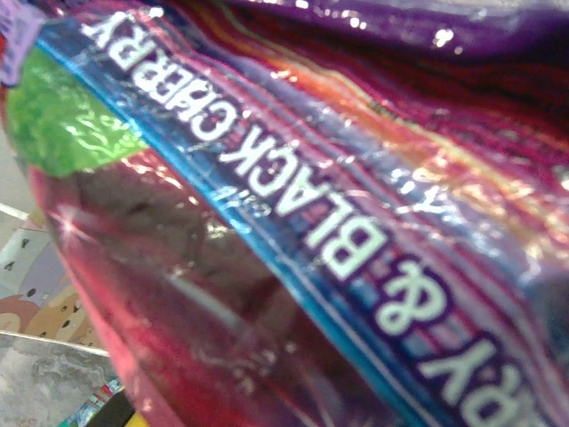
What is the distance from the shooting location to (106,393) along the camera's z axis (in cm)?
38.7

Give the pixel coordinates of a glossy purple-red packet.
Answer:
(312,222)

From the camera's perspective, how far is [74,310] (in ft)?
0.915

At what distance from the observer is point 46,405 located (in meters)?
0.414

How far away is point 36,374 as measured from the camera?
431 millimetres

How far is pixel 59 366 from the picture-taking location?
0.433 metres
